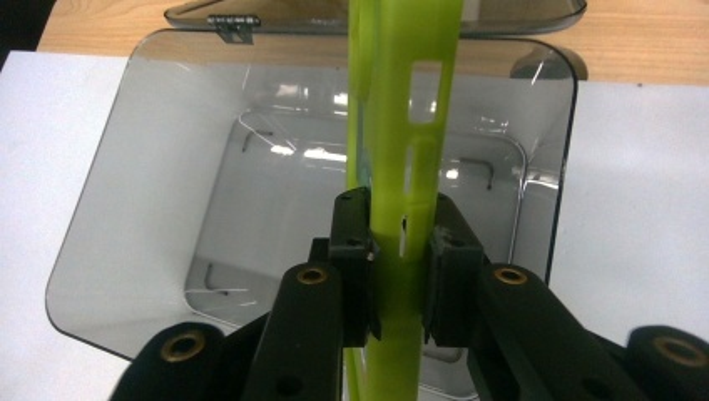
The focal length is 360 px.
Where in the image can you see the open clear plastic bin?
[117,167]

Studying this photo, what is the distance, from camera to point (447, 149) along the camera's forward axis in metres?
0.245

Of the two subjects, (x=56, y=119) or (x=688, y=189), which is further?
(x=56, y=119)

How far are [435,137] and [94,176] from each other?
202 millimetres

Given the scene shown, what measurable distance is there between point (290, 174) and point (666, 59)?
0.876 feet

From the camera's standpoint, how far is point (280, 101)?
11.45 inches

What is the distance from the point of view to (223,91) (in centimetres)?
28.0

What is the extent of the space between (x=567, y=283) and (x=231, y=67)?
0.813 feet

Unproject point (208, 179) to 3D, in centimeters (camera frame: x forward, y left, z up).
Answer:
(28.5, 11.4, 1.6)

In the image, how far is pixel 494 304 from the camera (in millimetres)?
64

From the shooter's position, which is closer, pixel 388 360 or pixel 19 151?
pixel 388 360

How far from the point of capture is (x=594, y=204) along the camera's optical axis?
0.215m

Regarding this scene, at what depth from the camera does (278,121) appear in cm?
28.7

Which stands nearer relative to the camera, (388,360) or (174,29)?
(388,360)

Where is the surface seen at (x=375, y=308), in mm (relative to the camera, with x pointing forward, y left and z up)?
(84, -5, -25)

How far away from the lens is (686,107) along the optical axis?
0.212 meters

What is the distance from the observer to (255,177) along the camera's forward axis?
0.282m

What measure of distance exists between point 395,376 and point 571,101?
119mm
